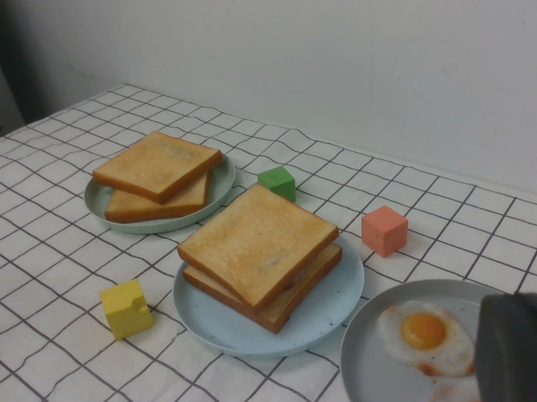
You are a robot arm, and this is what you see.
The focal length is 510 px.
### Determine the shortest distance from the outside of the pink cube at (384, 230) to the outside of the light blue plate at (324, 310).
Around 2.3 cm

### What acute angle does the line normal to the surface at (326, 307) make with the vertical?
Around 3°

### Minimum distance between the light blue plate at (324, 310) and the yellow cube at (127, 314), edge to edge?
Around 2.4 cm

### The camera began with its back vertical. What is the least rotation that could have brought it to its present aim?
Around 35°

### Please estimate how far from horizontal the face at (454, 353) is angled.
Around 3°

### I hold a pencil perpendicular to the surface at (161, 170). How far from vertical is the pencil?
Around 1°

